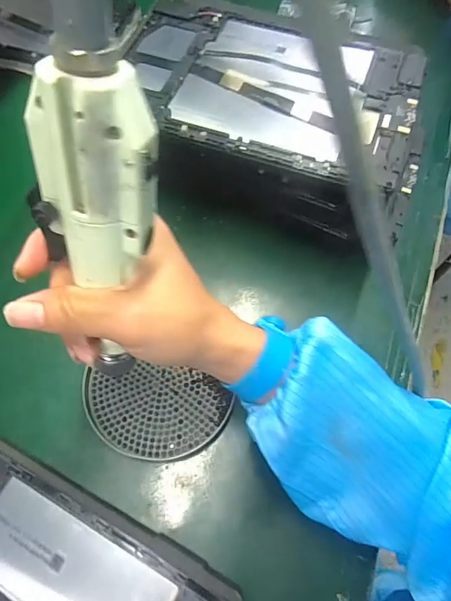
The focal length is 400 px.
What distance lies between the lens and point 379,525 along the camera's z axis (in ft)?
0.78

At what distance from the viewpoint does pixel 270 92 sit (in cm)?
32.2

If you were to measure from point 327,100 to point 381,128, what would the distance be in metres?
0.05

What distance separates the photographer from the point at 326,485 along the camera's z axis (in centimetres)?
24.4

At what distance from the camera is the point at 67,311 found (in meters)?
0.18

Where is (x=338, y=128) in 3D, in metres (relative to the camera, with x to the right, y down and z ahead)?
(0.085, -0.129, 0.301)

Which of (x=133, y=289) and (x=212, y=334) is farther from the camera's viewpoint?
(x=212, y=334)

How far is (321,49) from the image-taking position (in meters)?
0.34

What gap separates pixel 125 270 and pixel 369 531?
210 millimetres

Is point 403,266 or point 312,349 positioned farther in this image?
point 403,266

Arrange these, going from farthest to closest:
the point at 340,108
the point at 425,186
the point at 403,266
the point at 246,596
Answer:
the point at 425,186, the point at 403,266, the point at 340,108, the point at 246,596

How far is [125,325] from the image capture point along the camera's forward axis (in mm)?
178

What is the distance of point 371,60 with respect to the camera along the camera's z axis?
32.9cm

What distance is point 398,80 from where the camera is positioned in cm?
31.8

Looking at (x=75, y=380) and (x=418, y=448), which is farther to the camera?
(x=75, y=380)

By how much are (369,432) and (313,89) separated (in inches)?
10.34

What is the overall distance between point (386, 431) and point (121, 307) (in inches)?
6.27

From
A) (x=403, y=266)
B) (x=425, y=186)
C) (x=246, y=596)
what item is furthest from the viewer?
(x=425, y=186)

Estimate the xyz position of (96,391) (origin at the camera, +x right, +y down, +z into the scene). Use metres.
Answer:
(-0.099, 0.070, 0.305)

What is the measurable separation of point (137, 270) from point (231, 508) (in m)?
0.20

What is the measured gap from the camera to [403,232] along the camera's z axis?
1.280 ft

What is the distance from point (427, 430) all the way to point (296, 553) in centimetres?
13.1

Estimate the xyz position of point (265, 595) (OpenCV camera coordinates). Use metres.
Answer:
(0.027, 0.198, 0.267)
